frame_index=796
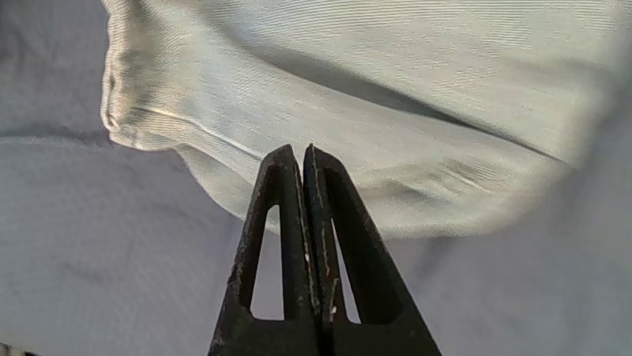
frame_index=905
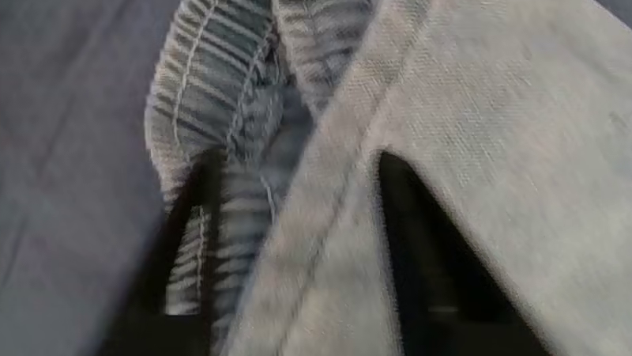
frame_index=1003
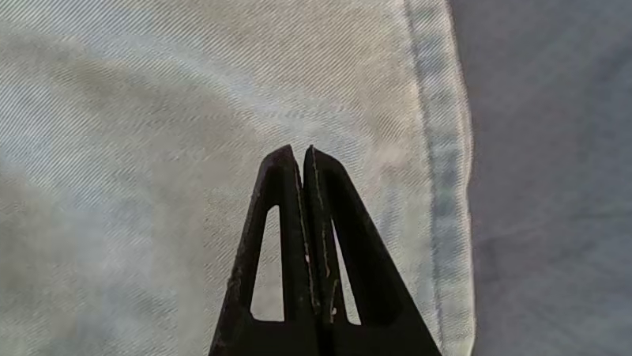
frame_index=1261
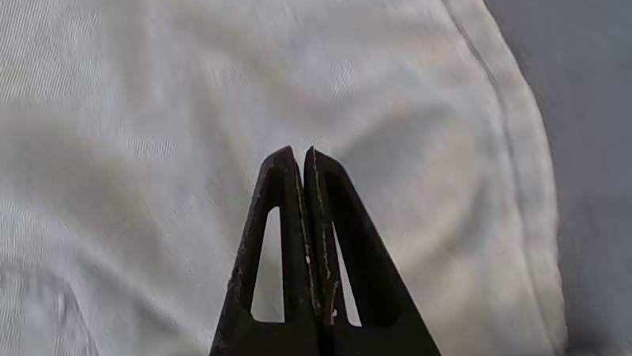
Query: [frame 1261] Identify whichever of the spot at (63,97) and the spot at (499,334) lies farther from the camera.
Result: spot at (499,334)
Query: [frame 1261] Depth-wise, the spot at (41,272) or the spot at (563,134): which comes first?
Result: spot at (41,272)
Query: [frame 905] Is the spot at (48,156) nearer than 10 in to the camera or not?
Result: Yep
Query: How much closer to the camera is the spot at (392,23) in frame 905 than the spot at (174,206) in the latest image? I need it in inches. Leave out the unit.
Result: 1.9
